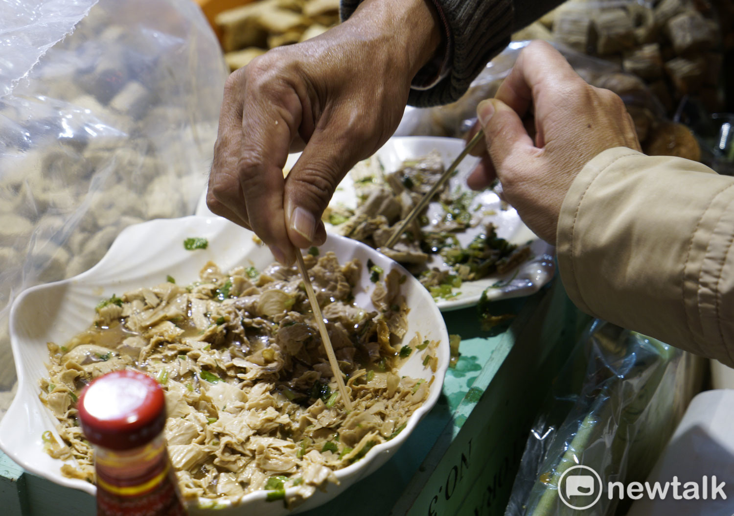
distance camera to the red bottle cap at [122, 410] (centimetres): 29.2
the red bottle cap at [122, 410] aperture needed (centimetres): 3.2
